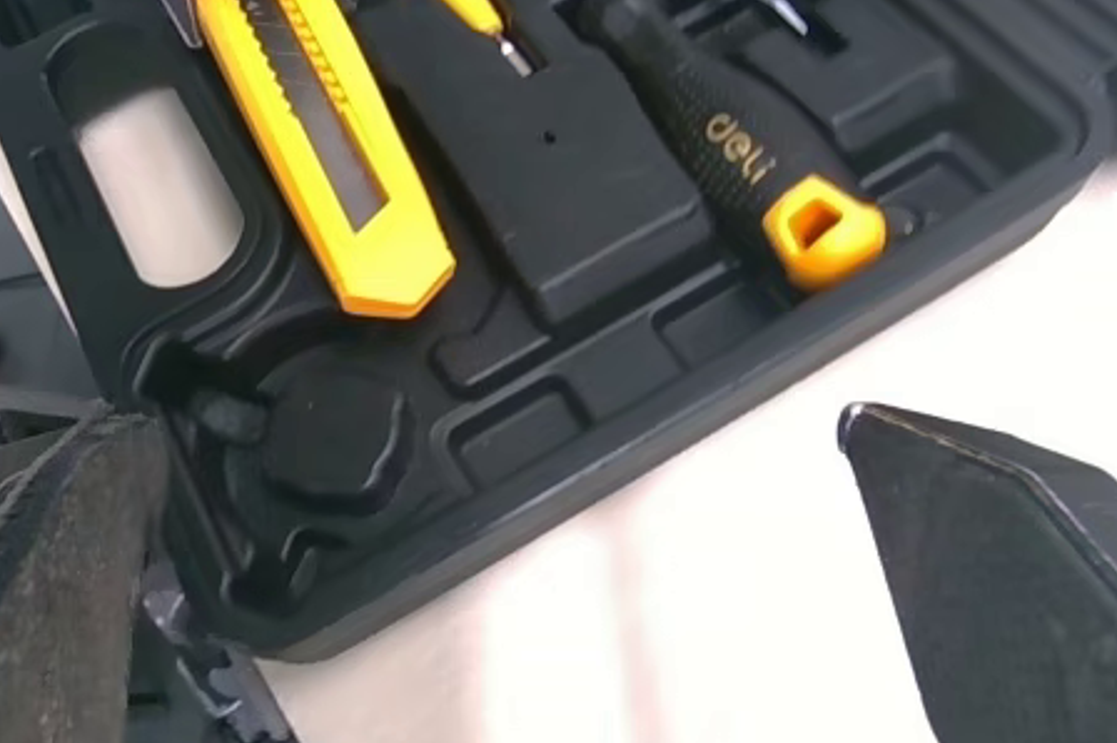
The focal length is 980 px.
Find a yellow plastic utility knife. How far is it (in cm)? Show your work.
Position in the image: (278, 33)
Opposite edges: (248, 123), (364, 65)
Apparent span = √((364 - 248)² + (123 - 65)²) = 130 px
Real span ≈ 2.7 cm
Depth = focal length × real span / apparent span = 980 × 2.7 / 130 = 20.4 cm
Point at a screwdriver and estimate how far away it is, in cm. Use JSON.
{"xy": [754, 153], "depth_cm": 19.0}
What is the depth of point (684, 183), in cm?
19.3
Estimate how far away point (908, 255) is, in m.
0.180
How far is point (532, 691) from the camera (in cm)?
18.3
